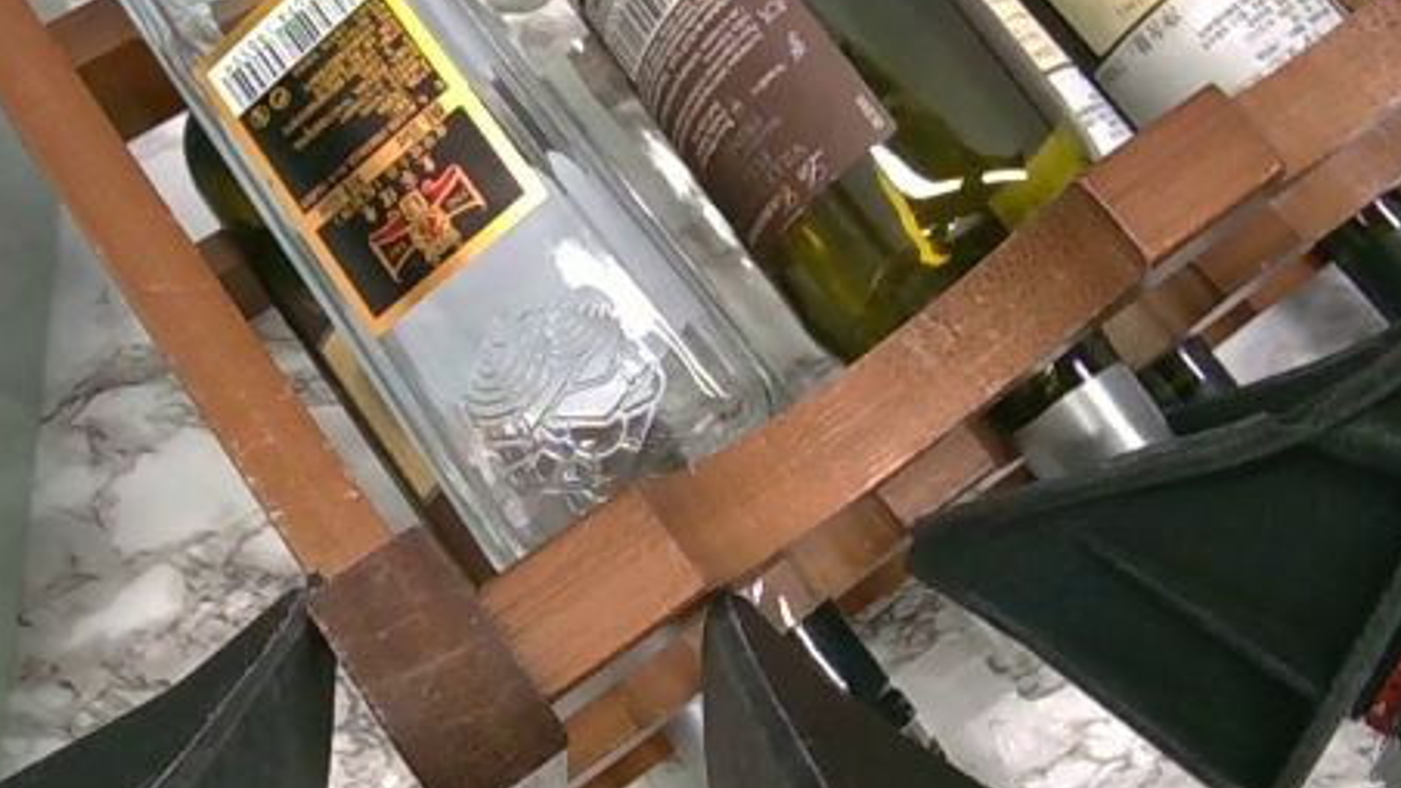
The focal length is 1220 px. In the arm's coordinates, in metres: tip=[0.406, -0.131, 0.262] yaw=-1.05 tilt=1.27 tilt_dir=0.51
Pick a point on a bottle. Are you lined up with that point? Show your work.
Bottle: pixel (537, 336)
Where the gripper would land, going straight down: (522, 621)
Gap right in the image ≈ 0.002 m
Gap up in the image ≈ 0.072 m
Image right, in the arm's axes = (cos(yaw), sin(yaw)) = (cos(-1.05), sin(-1.05)) = (0.498, -0.867)
Image up, in the arm's axes = (-sin(yaw), cos(yaw)) = (0.867, 0.498)
Move = gap right × image right + gap up × image up = 0.002 × (0.498, -0.867) + 0.072 × (0.867, 0.498) = (0.063, 0.034) m
Goal = tip + move = (0.406, -0.131) + (0.063, 0.034) = (0.469, -0.097) m
Distance to move = √(0.063² + 0.034²) = 0.072 m
Lined up (within 0.02 m)? 0.072 ≥ 0.02, so no
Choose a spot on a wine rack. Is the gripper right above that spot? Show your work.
Wine rack: pixel (1191, 228)
Where the gripper would land, going straight down: (522, 621)
Gap right in the image ≈ 0.084 m
Gap up in the image ≈ 0.045 m
Image right, in the arm's axes = (cos(yaw), sin(yaw)) = (cos(-1.05), sin(-1.05)) = (0.498, -0.867)
Image up, in the arm's axes = (-sin(yaw), cos(yaw)) = (0.867, 0.498)
Move = gap right × image right + gap up × image up = 0.084 × (0.498, -0.867) + 0.045 × (0.867, 0.498) = (0.081, -0.050) m
Goal = tip + move = (0.406, -0.131) + (0.081, -0.050) = (0.487, -0.181) m
Distance to move = √(0.081² + (-0.050)²) = 0.095 m
Lined up (within 0.02 m)? 0.095 ≥ 0.02, so no
